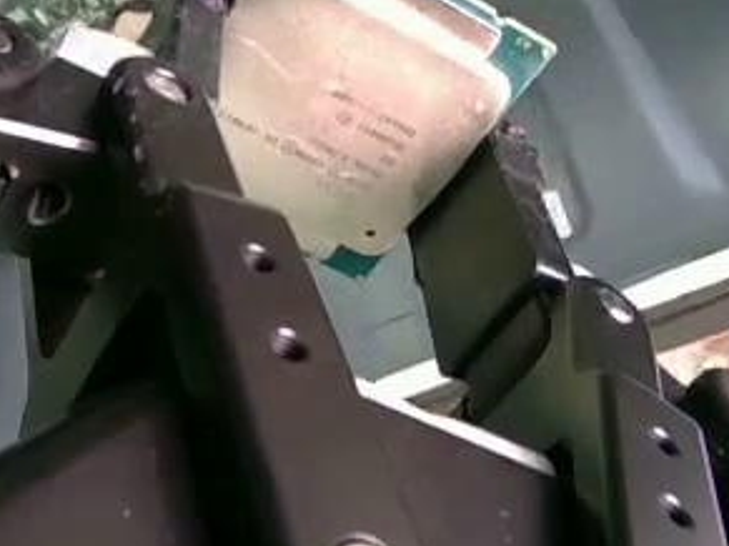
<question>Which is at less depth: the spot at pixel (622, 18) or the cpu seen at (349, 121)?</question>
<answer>The cpu seen at (349, 121).</answer>
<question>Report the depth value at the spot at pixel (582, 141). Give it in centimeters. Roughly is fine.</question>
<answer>About 24 centimeters.</answer>
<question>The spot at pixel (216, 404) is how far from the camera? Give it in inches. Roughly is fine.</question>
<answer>About 3 inches.</answer>
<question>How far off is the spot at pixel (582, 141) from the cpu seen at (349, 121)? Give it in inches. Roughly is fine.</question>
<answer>About 4 inches.</answer>
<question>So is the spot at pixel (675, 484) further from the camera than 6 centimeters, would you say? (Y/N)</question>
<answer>Y.</answer>
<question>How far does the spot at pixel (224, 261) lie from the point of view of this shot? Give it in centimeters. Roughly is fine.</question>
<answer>About 8 centimeters.</answer>
